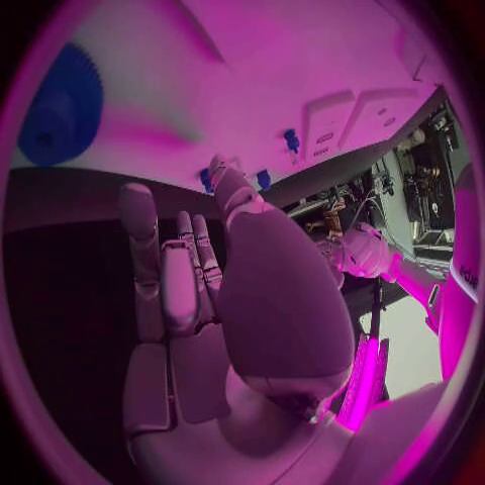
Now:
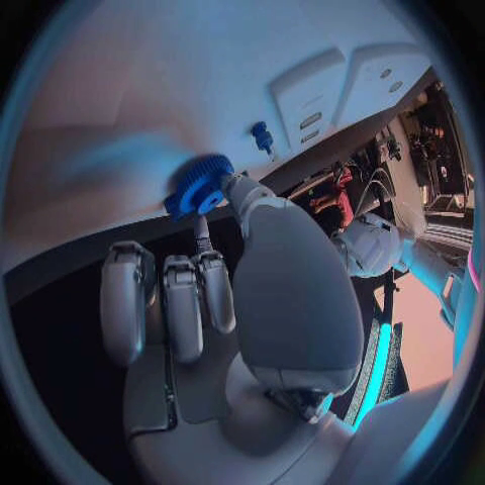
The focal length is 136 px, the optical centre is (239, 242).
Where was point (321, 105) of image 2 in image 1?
[334, 128]
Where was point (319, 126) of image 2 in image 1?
[329, 145]
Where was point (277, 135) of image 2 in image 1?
[301, 143]
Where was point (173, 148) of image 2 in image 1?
[236, 125]
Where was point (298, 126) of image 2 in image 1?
[315, 141]
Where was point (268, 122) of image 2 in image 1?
[297, 131]
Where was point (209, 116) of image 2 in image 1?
[267, 113]
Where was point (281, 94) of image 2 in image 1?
[312, 114]
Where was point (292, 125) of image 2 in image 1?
[312, 139]
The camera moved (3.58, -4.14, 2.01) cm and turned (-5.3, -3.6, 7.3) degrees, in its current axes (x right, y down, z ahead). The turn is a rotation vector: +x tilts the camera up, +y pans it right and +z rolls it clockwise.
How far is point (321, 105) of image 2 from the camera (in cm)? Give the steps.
In image 1: (334, 128)
Lens distortion: too large to triangulate
Depth ≈ 7.9 cm
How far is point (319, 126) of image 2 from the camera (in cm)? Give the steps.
In image 1: (329, 145)
Lens distortion: too large to triangulate
Depth ≈ 11.4 cm
